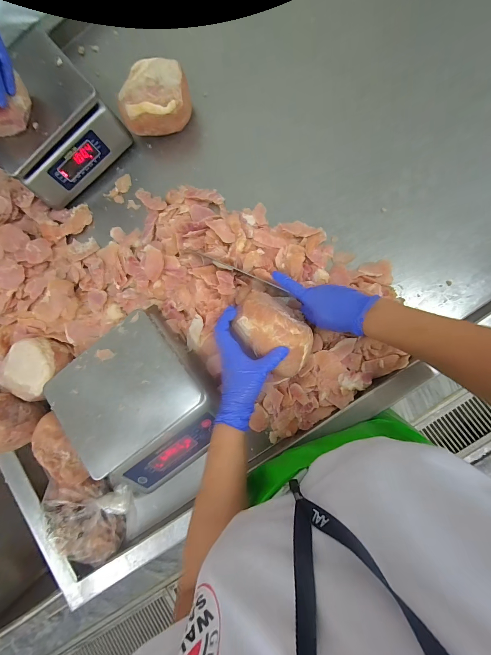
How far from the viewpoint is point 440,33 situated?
0.555m

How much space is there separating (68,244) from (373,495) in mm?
701

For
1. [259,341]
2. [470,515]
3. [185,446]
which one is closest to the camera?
[470,515]

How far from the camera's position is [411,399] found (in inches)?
50.59

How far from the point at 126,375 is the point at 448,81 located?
809 mm

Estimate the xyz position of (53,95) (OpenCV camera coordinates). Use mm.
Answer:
(-377, -457, 559)

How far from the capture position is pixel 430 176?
1.746 ft

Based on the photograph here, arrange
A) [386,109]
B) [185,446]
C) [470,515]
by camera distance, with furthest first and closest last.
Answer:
[386,109], [185,446], [470,515]

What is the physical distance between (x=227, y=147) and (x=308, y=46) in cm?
24.7

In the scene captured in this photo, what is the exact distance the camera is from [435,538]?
0.552ft

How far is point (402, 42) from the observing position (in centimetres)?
55.0

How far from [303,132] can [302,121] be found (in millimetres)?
21

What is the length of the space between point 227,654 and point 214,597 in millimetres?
37

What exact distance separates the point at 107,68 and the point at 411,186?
73.1 cm

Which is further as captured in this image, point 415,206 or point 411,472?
point 415,206

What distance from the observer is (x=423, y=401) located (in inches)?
49.87

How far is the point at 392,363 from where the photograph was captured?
0.469m

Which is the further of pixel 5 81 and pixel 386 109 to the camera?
pixel 386 109

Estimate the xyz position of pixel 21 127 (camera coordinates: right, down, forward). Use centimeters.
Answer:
(-40.7, -36.4, 51.6)

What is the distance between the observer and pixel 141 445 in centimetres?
44.5

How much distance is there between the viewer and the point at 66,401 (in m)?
0.463

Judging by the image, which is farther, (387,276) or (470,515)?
(387,276)

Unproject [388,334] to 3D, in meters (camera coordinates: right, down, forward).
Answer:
(0.189, 0.009, 0.375)
